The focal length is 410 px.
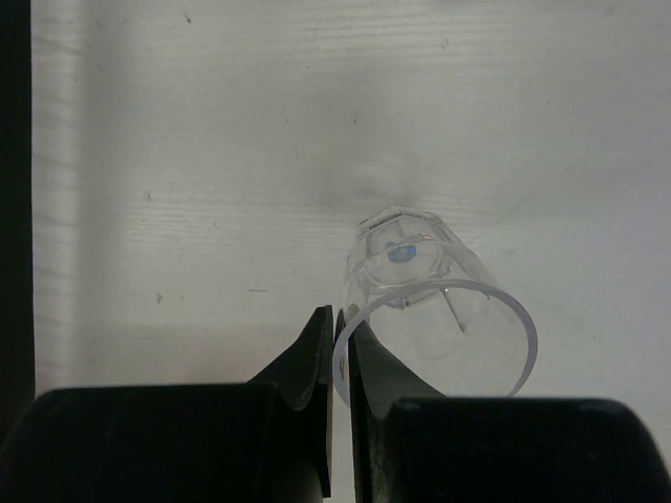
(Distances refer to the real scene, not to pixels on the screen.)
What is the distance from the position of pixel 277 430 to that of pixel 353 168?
0.195m

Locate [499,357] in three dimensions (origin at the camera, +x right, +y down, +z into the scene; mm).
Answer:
(101, 65, 267)

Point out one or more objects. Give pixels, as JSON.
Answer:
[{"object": "clear glass", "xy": [435, 315]}]

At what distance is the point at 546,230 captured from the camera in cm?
23.2

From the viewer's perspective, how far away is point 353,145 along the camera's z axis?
8.51 inches

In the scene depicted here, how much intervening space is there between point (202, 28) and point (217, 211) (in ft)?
0.299

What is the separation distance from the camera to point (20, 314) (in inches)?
8.76

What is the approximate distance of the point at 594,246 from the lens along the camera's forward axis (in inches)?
9.26

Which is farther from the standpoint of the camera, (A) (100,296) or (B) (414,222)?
(A) (100,296)

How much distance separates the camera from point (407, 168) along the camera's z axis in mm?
220

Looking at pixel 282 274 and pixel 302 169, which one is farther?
pixel 282 274

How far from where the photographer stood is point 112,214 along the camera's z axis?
0.768 feet

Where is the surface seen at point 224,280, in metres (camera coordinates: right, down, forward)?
(-0.072, 0.014, 0.250)

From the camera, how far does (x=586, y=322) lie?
0.256m

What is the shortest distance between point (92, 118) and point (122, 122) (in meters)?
0.015

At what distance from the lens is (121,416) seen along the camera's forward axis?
1.27 inches

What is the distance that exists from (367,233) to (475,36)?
4.40 inches
